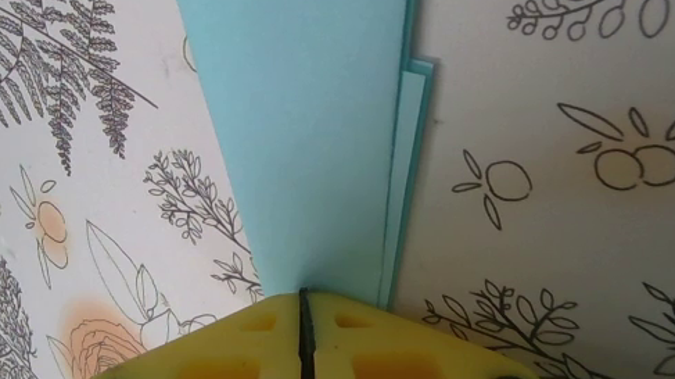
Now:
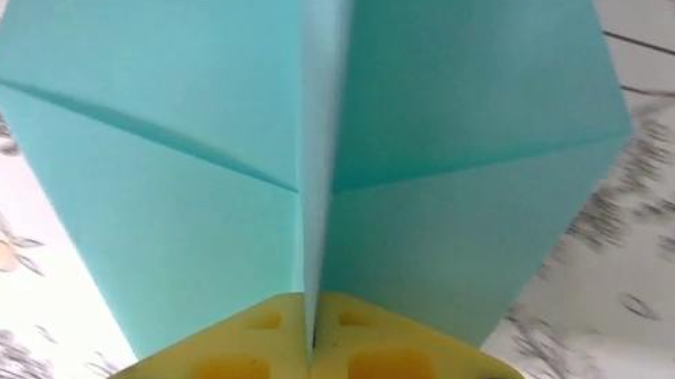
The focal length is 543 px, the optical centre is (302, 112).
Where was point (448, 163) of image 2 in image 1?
out of view
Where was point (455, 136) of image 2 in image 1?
out of view
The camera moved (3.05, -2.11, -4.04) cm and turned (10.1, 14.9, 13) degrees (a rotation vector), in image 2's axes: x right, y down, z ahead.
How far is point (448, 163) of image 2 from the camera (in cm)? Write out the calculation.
In image 1: out of view, so can't triangulate
Depth by eye ≈ 8.6 cm
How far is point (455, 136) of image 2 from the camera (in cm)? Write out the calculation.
In image 1: out of view, so can't triangulate
Depth by eye ≈ 8.6 cm
